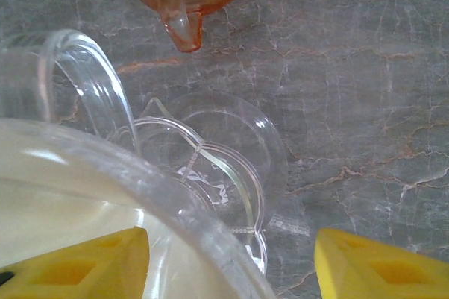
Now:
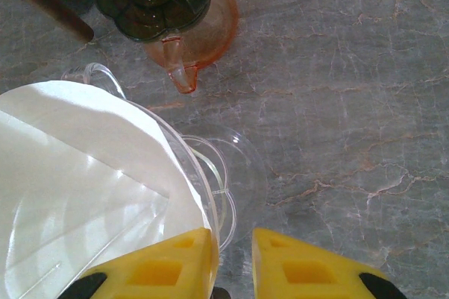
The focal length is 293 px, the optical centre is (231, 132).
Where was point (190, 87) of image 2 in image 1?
[194, 44]
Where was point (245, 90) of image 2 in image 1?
[263, 48]
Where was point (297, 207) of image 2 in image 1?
[318, 196]
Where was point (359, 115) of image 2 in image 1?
[407, 89]
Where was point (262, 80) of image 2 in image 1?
[286, 36]
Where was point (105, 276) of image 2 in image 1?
on the gripper
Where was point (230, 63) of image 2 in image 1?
[245, 9]
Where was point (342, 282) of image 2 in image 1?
on the gripper
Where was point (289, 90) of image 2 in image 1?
[320, 51]
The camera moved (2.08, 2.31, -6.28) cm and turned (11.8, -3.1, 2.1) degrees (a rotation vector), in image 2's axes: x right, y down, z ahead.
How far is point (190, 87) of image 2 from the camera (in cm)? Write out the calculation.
Same point in image 1: (194, 44)
Lens distortion: small
Corrected for the turn = (194, 44) rotated by (-11.8, 3.1, -2.1) degrees = (209, 108)
Disparity in y = 108 - 87 = 21 px
Pixels from centre = 108 - 132 = -24 px
Depth = (focal length · move down - pixels from centre · move ahead) / disparity = (293 · 2.31 - (-24) · (-6.28)) / 21 = (676.83 - 150.72) / 21 = 526.11 / 21 = 25.1 cm
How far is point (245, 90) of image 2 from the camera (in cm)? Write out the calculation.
Same point in image 1: (263, 48)
Lens distortion: small
Corrected for the turn = (263, 48) rotated by (-11.8, 3.1, -2.1) degrees = (276, 109)
Disparity in x = 276 - 245 = 31 px
Pixels from centre = 276 - 231 = 45 px
Depth = (focal length · move right - pixels from centre · move ahead) / disparity = (293 · 2.08 - 45 · (-6.28)) / 31 = (609.44 - (-282.6)) / 31 = 892.04 / 31 = 28.8 cm
